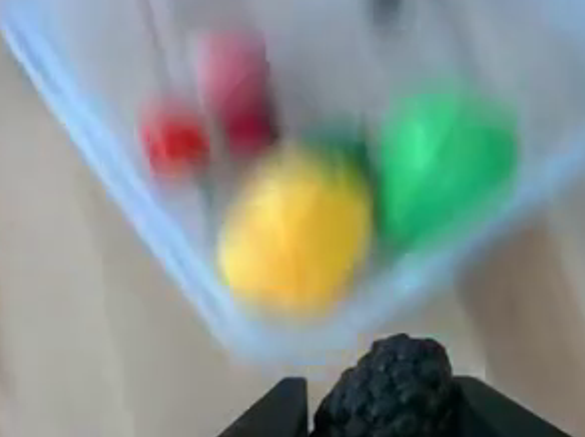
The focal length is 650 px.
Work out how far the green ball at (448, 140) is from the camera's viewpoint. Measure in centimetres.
22.9 centimetres
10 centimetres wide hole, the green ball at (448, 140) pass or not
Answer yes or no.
yes
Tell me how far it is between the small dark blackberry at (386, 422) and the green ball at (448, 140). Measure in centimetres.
15.7 centimetres
